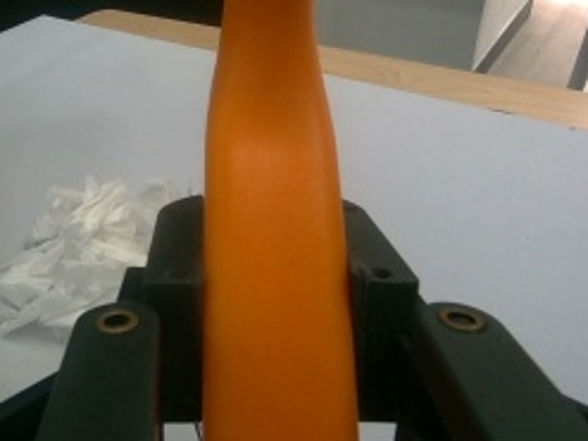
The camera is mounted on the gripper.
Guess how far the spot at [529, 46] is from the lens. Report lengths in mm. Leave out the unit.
1901
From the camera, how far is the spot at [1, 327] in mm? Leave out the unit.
241
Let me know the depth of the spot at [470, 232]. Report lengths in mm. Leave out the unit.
298
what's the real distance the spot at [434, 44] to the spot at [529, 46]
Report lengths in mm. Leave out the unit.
462
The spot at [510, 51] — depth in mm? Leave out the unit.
1870
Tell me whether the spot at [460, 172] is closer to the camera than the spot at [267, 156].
no
